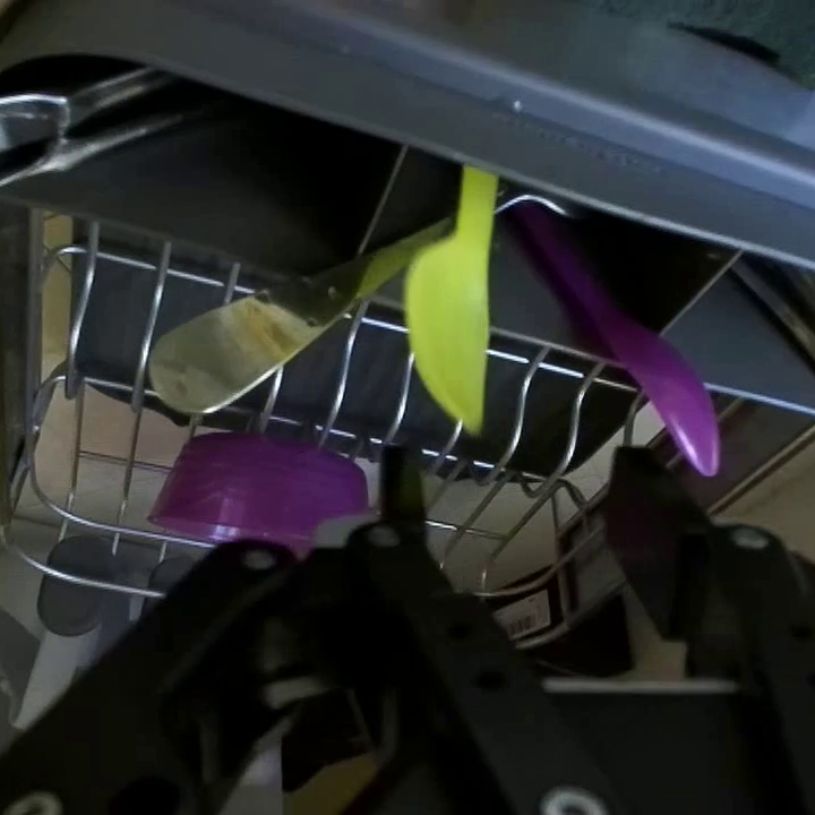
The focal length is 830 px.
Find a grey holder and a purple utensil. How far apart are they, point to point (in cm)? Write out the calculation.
Grey holder: pixel (491, 120), depth: about 20.8 cm
Purple utensil: pixel (633, 345), depth: about 24.1 cm
Difference in the image plane: about 7.1 cm
Depth difference = 24.1 - 20.8 = 3.3 cm
Total distance = sqrt(difference in the image plane^2 + depth difference^2) = sqrt(7.1^2 + 3.3^2) = 7.8 cm
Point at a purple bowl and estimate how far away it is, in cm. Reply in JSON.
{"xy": [258, 487], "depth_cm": 39.7}
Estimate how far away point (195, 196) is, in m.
0.228
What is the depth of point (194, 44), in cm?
18.5
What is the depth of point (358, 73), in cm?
20.2
